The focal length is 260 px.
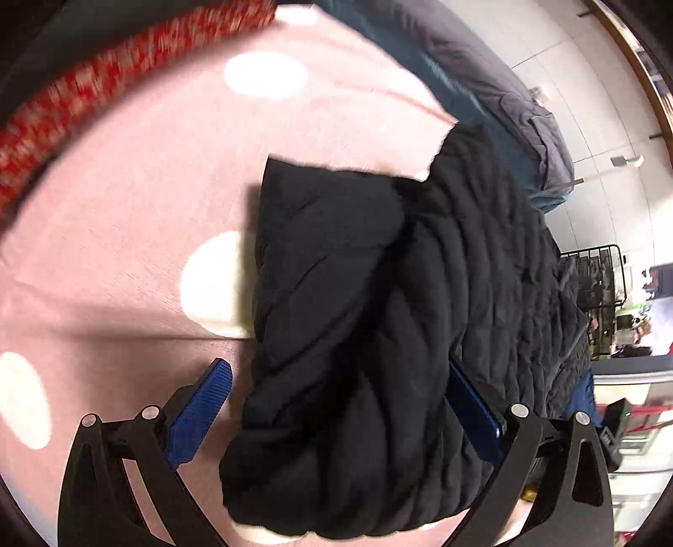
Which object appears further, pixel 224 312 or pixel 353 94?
pixel 353 94

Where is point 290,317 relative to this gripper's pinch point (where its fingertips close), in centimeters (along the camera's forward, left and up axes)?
(-2.0, 2.0, 2.1)

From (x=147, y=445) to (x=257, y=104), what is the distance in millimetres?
226

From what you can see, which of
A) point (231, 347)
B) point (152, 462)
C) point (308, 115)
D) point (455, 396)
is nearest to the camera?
point (152, 462)

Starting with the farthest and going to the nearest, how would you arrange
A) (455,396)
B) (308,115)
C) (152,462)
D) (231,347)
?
(308,115), (231,347), (455,396), (152,462)

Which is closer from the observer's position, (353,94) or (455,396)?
(455,396)

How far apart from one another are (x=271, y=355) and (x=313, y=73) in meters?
0.26

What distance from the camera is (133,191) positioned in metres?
0.12

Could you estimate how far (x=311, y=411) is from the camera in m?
0.10

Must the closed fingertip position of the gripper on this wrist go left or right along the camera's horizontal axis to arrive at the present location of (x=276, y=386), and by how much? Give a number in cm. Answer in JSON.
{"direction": "left", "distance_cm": 2.6}

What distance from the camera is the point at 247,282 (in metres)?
0.15

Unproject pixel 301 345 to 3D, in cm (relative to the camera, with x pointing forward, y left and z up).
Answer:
(10.9, 1.5, -2.6)

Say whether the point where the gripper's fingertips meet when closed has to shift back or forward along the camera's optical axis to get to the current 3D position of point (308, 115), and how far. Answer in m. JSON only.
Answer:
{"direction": "forward", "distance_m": 0.056}

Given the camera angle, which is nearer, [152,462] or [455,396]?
[152,462]

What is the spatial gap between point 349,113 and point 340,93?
0.03 meters

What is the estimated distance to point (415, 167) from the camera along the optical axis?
23.6 centimetres

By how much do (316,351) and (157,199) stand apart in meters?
0.14

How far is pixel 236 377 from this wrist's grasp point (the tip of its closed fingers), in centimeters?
6.0

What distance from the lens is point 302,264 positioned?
119mm

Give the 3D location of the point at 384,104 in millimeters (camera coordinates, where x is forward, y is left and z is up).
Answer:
(234, -52, 198)

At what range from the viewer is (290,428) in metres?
0.10

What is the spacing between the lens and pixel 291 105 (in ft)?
0.59

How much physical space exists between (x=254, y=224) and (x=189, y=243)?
0.141 ft

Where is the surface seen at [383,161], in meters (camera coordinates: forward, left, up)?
(0.215, -0.042, 0.112)

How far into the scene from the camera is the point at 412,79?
10.99 inches

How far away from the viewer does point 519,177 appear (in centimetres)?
64.6

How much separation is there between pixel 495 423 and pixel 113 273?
197 millimetres
